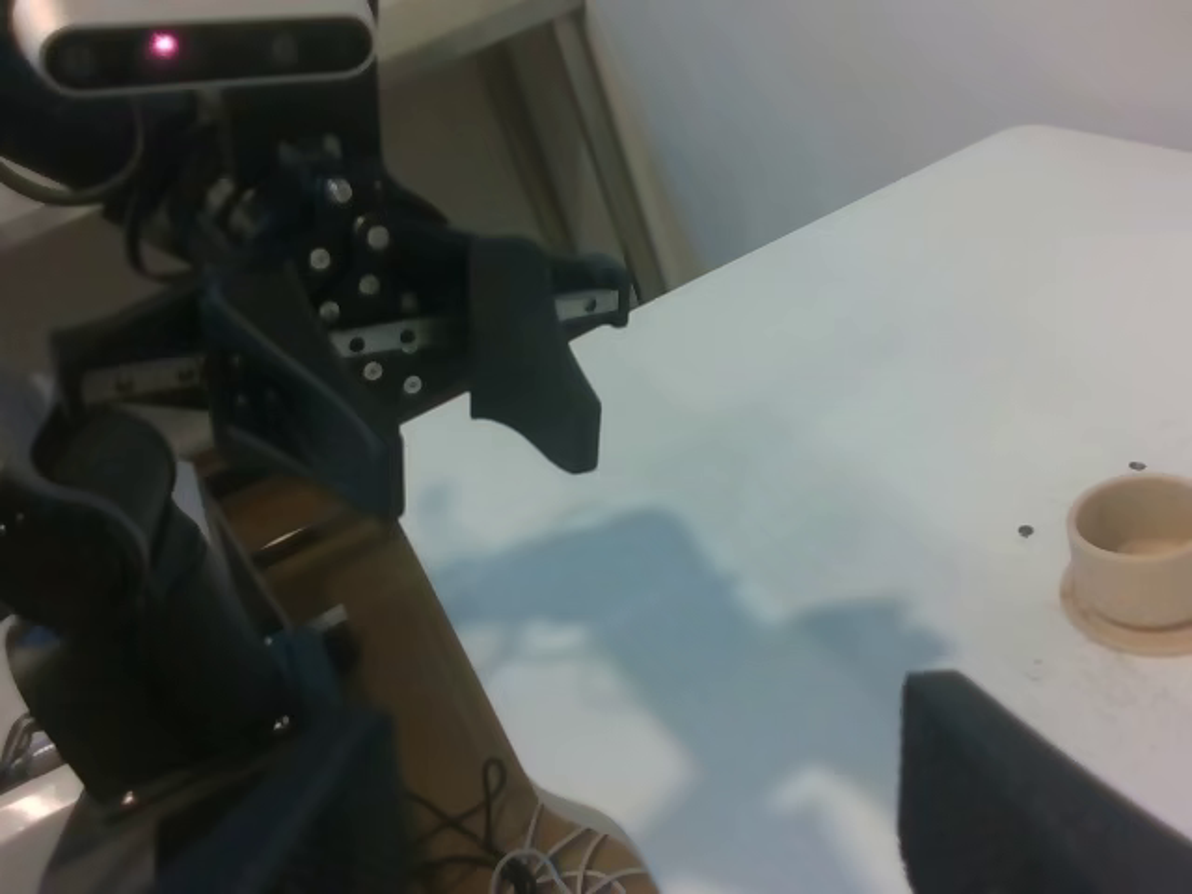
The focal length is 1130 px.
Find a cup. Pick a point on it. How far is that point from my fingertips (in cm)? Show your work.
Where the fingertips would meet: pixel (623, 731), depth ~ 12.0 cm
Cup: pixel (1135, 541), depth ~ 46.5 cm
Forward = object depth - fingertip depth = 46.5 - 12.0 = 34.5 cm
Right of the fingertips ~ 21.5 cm
Down from the fingertips ~ 0.8 cm
Straight-line distance = sqrt(forward**2 + right**2 + down**2) = sqrt(34.5**2 + 21.5**2 + 0.8**2) = 40.7 cm
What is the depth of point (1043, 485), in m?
0.55
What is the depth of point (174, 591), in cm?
49.2
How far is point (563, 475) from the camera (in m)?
0.69
